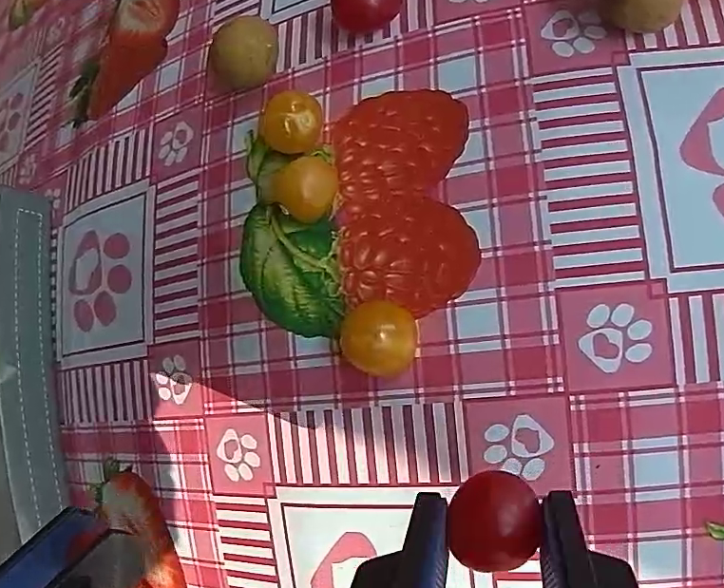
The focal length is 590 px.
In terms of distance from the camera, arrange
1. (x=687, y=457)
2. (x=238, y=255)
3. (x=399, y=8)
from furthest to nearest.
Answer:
1. (x=238, y=255)
2. (x=399, y=8)
3. (x=687, y=457)

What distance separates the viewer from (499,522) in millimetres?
109

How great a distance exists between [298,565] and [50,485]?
0.447ft

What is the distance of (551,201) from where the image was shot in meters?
0.157

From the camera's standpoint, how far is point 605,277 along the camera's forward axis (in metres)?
0.148

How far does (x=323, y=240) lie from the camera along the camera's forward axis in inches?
7.51

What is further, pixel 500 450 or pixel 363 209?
pixel 363 209

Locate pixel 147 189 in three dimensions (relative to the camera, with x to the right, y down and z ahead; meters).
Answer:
(-0.093, -0.045, 0.237)

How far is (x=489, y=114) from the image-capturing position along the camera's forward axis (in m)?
0.170

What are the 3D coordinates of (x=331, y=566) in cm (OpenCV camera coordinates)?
(-1.3, 8.8, 17.7)

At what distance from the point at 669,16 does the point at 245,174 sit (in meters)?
0.150

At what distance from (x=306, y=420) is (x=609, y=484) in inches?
3.78

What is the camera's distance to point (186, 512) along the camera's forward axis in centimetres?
20.9

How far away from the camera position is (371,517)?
0.172 metres

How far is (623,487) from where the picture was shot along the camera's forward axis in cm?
13.9

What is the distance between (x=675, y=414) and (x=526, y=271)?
5.7 cm

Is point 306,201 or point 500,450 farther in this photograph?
point 306,201
